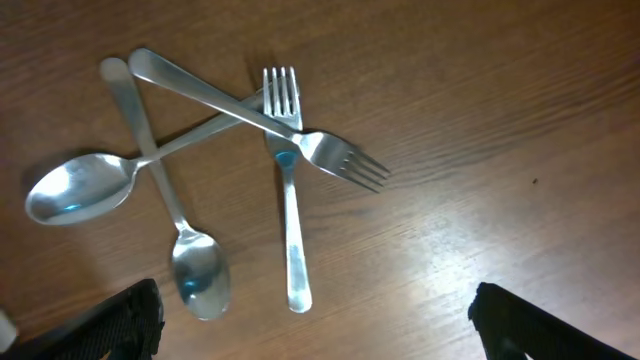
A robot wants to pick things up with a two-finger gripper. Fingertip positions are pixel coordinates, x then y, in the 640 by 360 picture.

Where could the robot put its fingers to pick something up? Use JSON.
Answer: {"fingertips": [[157, 285], [250, 283]]}

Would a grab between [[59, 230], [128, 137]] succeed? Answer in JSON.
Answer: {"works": false, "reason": "slips"}

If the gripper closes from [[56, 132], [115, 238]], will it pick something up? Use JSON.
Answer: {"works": true}

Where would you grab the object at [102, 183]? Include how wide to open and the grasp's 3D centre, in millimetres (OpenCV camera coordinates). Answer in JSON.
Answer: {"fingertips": [[65, 144], [109, 226]], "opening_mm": 63, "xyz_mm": [-160, 6, 225]}

